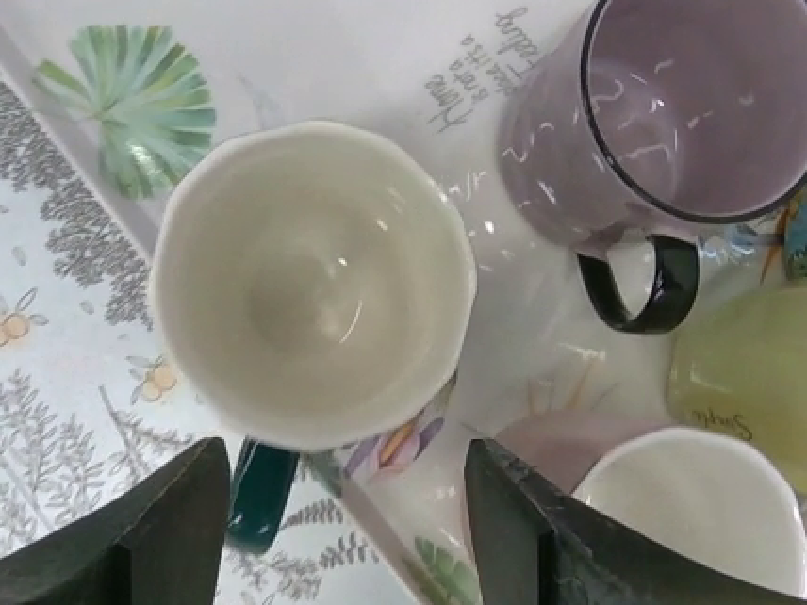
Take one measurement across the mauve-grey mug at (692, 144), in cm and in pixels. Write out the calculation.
True size ≈ 8.4 cm
Opposite edges: (568, 34), (767, 210)
Apparent size = √((767 - 568)² + (210 - 34)²) = 266 px
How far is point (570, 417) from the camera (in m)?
0.269
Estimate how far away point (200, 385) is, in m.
0.187
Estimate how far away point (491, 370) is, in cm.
31.0
